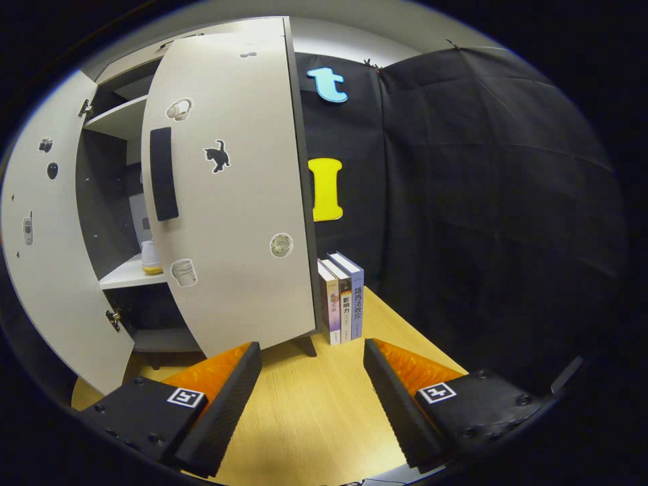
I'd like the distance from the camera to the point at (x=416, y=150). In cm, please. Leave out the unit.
85.7

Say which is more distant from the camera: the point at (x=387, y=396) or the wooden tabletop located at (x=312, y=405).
wooden tabletop located at (x=312, y=405)

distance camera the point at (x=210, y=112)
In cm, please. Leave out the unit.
25.0

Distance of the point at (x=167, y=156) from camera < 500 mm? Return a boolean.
true

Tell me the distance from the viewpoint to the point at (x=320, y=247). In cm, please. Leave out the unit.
94.0

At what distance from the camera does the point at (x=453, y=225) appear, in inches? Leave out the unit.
30.9

